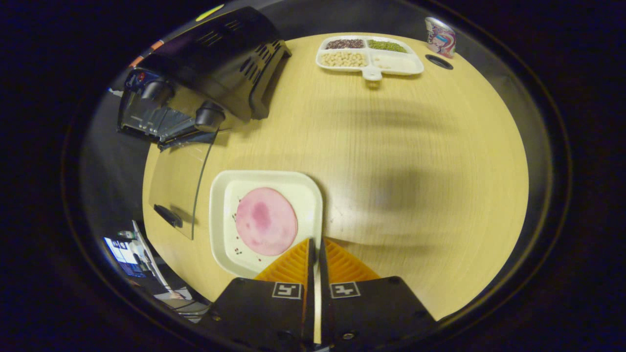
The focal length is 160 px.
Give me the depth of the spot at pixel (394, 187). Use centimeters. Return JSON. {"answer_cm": 14.1}
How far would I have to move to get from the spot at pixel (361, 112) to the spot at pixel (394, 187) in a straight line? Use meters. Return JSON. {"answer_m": 0.102}
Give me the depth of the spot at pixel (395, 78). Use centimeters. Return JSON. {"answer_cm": 15.6}
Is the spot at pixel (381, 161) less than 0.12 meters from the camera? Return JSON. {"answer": false}
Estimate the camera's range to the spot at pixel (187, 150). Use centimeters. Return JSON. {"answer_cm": 25.2}
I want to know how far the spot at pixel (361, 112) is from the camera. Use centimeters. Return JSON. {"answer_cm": 16.3}
